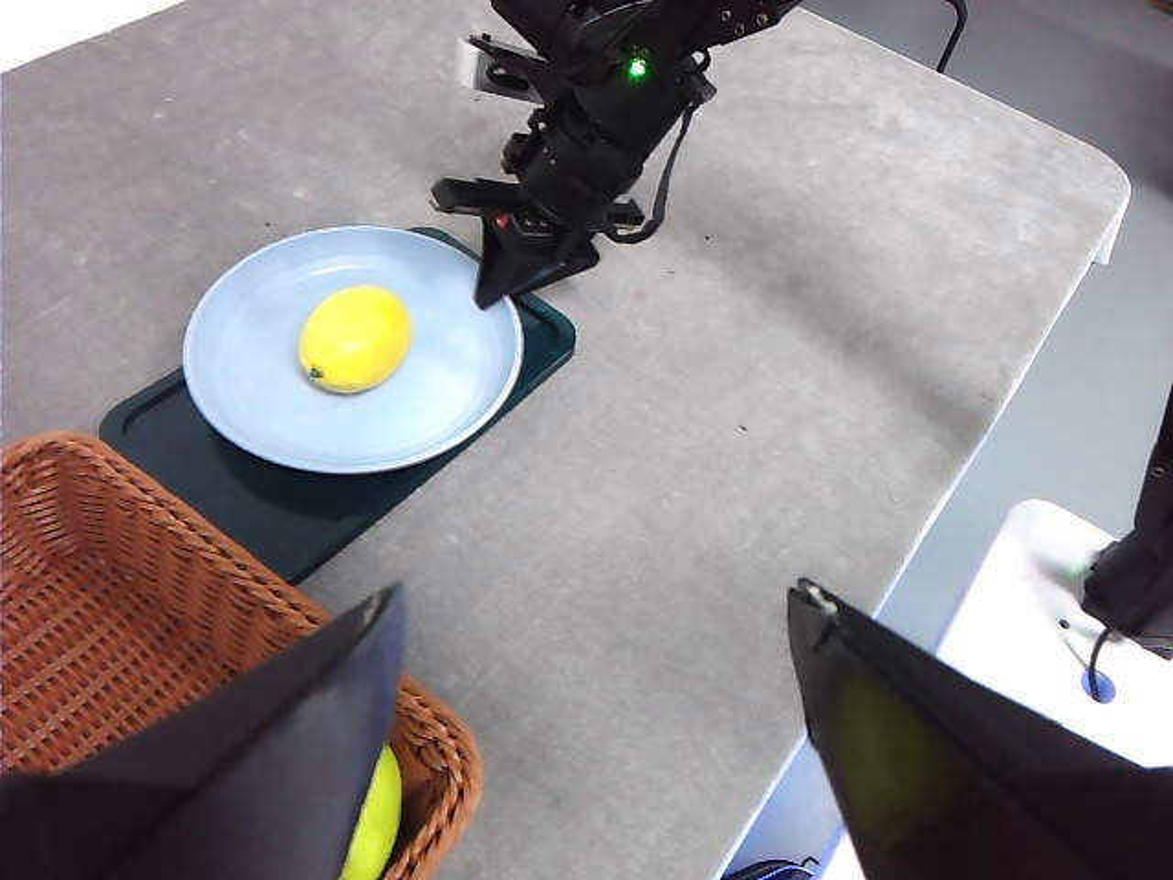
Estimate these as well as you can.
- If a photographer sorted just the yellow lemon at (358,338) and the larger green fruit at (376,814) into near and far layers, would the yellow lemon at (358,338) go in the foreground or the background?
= the background
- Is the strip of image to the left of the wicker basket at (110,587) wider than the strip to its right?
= no
